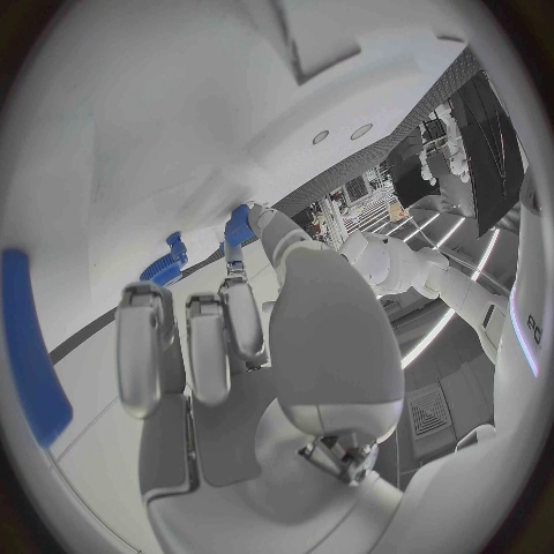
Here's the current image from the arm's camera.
dist the blue gear at x=165, y=262 to the surface at x=275, y=194?

Roughly 0.142 meters.

Work out how far the blue gear at x=165, y=262 is from the camera's viewpoint.

Roughly 0.146 meters.

I'd like the distance from the camera to the surface at x=286, y=152.

Roughly 0.091 meters.

